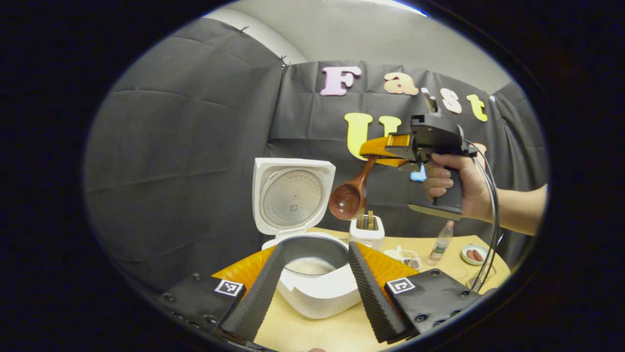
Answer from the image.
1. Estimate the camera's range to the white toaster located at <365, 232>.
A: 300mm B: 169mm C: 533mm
C
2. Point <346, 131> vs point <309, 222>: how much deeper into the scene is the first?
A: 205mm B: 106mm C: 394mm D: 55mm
C
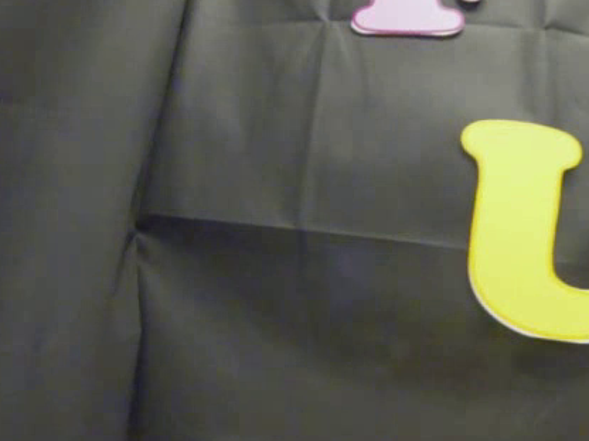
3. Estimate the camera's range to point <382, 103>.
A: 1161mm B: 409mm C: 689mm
C
